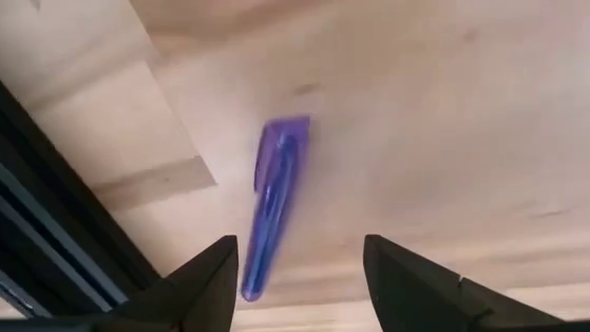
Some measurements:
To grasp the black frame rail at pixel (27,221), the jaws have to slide left.
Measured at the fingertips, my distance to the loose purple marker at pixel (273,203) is 1.9 centimeters.
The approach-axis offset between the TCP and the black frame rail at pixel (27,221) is 1.8 centimeters.
